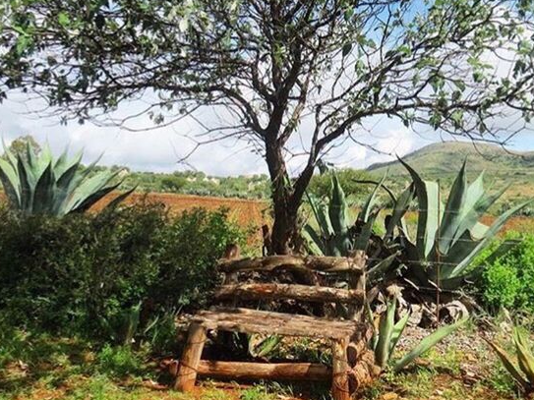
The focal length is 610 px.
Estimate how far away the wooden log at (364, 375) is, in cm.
453.9
